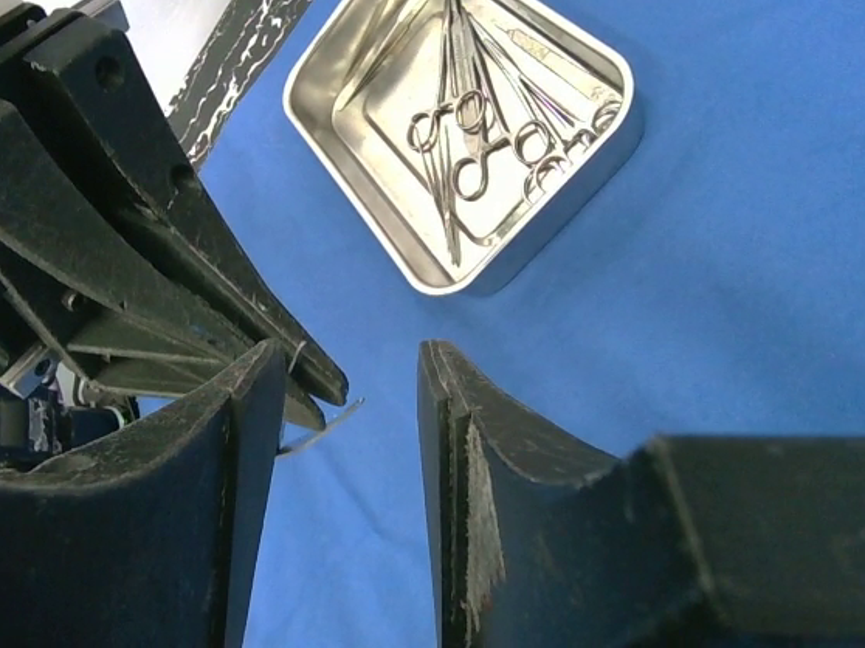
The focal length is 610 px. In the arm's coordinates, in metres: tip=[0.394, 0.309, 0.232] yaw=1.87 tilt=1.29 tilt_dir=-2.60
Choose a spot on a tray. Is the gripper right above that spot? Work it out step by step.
Tray: pixel (366, 75)
Where the gripper would land: (622, 416)
Error right in the picture ~ -0.153 m
Error up in the picture ~ 0.264 m
Picture right, in the arm's axes = (cos(yaw), sin(yaw)) = (cos(1.87), sin(1.87)) = (-0.295, 0.956)
Picture up, in the arm's axes = (-sin(yaw), cos(yaw)) = (-0.956, -0.295)
Move = error right * picture right + error up * picture up = -0.153 * (-0.295, 0.956) + 0.264 * (-0.956, -0.295) = (-0.207, -0.224) m
Target = tip + move = (0.394, 0.309) + (-0.207, -0.224) = (0.187, 0.085) m
Distance to move = sqrt((-0.207)**2 + (-0.224)**2) = 0.305 m
Lined up (within 0.02 m)? 0.305 >= 0.02, so no
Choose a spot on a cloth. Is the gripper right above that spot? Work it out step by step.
Cloth: pixel (703, 303)
Where the gripper would land: (622, 416)
Error right in the picture ~ 0.045 m
Error up in the picture ~ 0.050 m
Picture right, in the arm's axes = (cos(yaw), sin(yaw)) = (cos(1.87), sin(1.87)) = (-0.295, 0.956)
Picture up, in the arm's axes = (-sin(yaw), cos(yaw)) = (-0.956, -0.295)
Move = error right * picture right + error up * picture up = 0.045 * (-0.295, 0.956) + 0.050 * (-0.956, -0.295) = (-0.061, 0.028) m
Target = tip + move = (0.394, 0.309) + (-0.061, 0.028) = (0.333, 0.337) m
Distance to move = sqrt((-0.061)**2 + 0.028**2) = 0.067 m
Lined up (within 0.02 m)? 0.067 >= 0.02, so no
